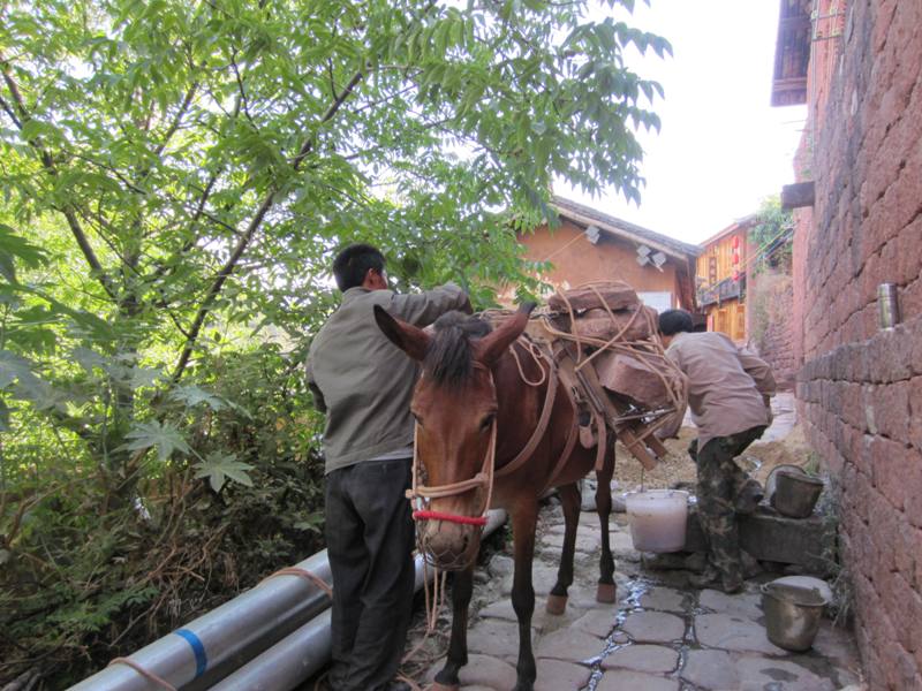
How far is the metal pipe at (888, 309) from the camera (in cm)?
253.9
